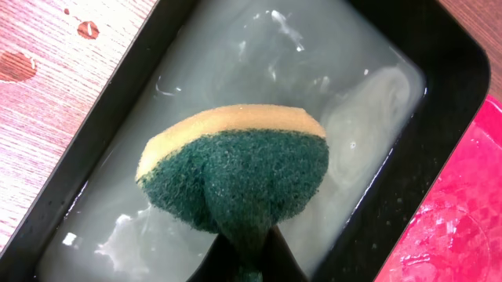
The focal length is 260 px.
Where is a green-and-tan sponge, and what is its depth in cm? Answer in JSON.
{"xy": [232, 168], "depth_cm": 7.1}
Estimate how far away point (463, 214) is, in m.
0.225
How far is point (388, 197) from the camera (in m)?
0.178
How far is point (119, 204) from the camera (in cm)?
15.4
